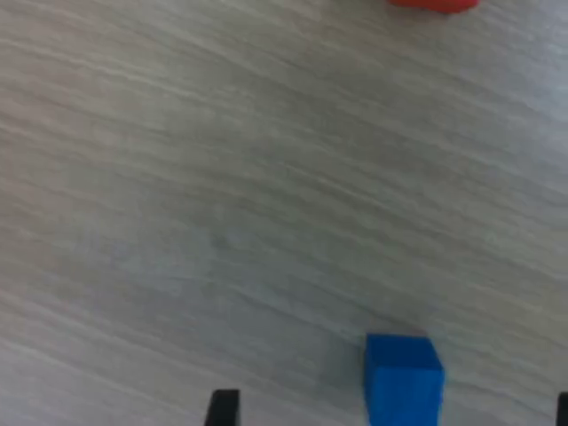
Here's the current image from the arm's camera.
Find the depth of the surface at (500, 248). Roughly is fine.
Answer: Depth: 21 cm.
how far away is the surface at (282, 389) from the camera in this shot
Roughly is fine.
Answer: Around 23 cm.
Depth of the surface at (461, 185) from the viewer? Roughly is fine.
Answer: Maybe 20 cm.
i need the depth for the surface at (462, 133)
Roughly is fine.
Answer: That's 20 cm.
